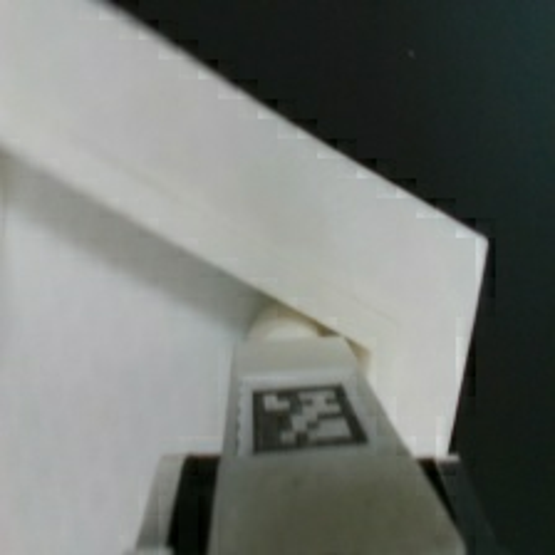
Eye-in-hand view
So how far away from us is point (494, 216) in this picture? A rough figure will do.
Roughly 0.14 m from the viewpoint.

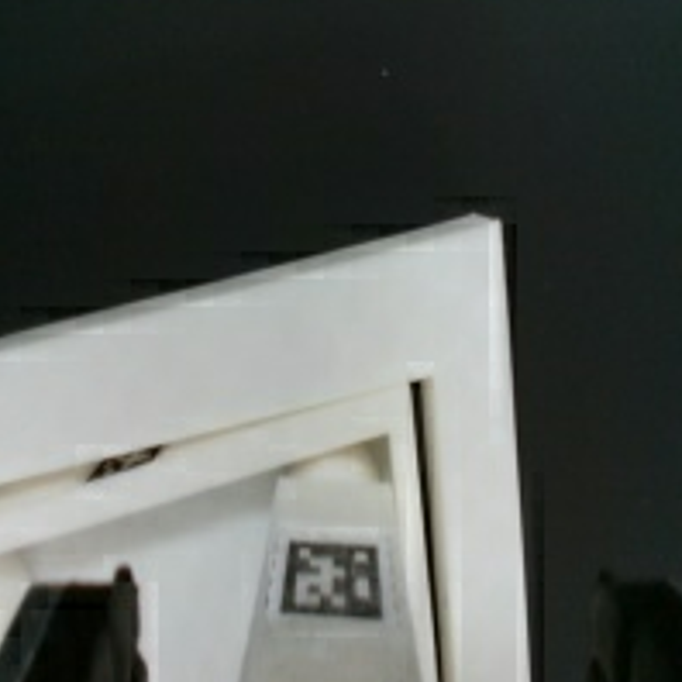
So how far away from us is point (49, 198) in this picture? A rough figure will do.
Roughly 0.16 m from the viewpoint.

